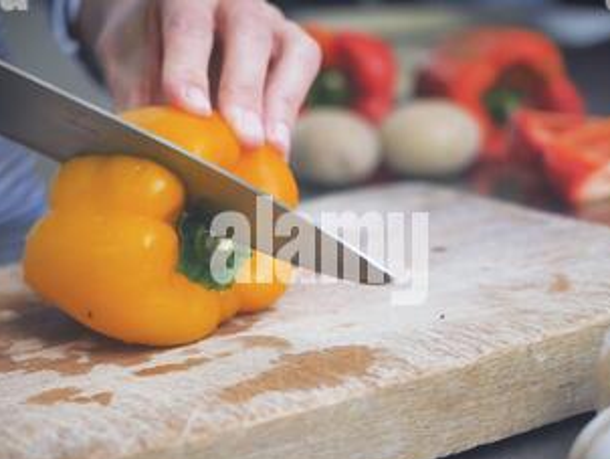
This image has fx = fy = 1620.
Query: Who is nearer to the camera, the red bell pepper at pixel (499,77) or the knife blade at pixel (95,134)?
Result: The knife blade
Query: Is the mushroom at pixel (431,138)'s width under 91 mm? Yes or no?
Result: Yes
Query: I'm about to grab the red bell pepper at pixel (499,77). How wide is it (mm)?
Result: About 88 mm
Query: Do you know how wide the yellow bell pepper at pixel (152,239) is (mm)?
Result: About 89 mm
